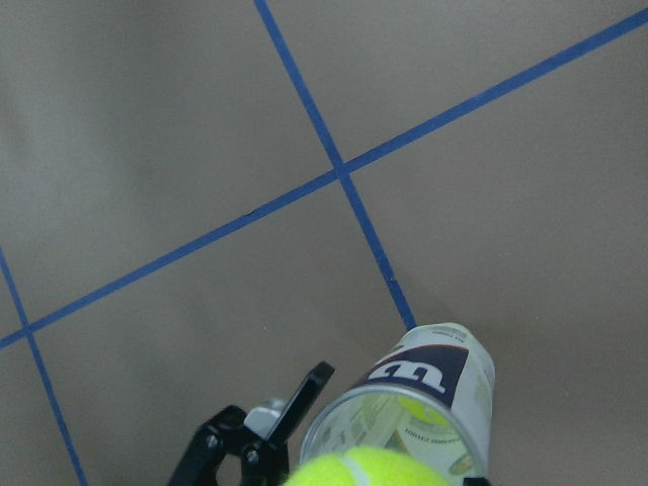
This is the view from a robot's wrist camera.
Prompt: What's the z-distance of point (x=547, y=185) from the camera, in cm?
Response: 36 centimetres

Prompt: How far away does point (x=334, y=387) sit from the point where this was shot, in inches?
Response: 16 inches

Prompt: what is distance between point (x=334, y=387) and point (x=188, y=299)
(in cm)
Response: 16 centimetres

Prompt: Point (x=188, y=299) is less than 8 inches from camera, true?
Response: no

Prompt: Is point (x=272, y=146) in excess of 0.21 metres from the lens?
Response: yes

